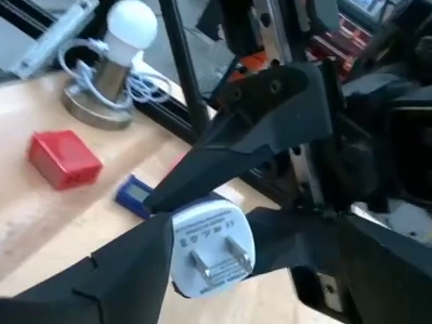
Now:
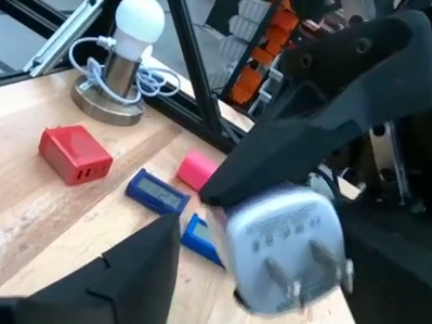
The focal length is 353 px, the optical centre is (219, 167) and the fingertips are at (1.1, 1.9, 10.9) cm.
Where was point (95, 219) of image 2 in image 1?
[83, 225]
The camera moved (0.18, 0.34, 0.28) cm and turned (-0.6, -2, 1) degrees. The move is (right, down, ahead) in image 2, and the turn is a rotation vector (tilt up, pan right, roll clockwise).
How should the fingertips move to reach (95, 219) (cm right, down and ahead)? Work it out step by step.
Same point in image 1: (83, 225)
Lens distortion: small
With the camera's turn undone = (83, 225) rotated by (0.6, 2, -1) degrees = (98, 223)
Disparity in y = 223 − 219 = 4 px, too small to triangulate
Depth ≈ 31.5 cm
Right of the camera = (x − centre x) × depth / focal length = (95 − 219) × 31.5 / 353 = -11.1 cm
Down from the camera = (y − centre y) × depth / focal length = (219 − 167) × 31.5 / 353 = 4.6 cm
Offset = (right, down, depth) − fingertips = (-11.1, 4.6, 31.5) − (1.1, 1.9, 10.9) = (-12.2, 2.7, 20.6) cm
Between the fingers? no
